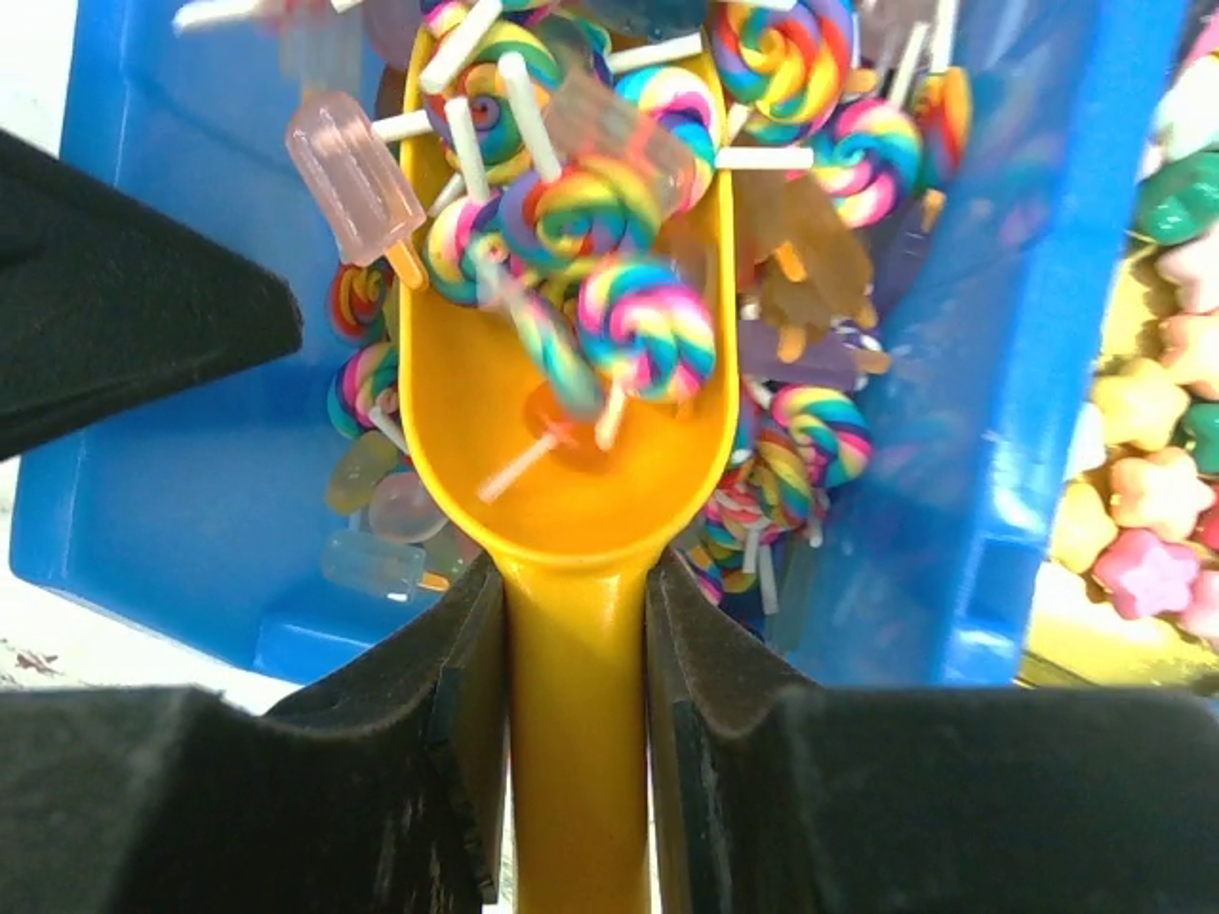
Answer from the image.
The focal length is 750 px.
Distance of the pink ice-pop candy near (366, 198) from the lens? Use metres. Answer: 0.123 m
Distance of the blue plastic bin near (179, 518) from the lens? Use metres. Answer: 0.139 m
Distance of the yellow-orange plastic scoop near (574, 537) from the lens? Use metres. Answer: 0.122 m
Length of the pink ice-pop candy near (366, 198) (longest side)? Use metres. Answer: 0.035 m
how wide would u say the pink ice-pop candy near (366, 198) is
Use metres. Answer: 0.014 m
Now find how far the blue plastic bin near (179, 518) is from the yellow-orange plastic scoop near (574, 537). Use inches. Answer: 3.0 in
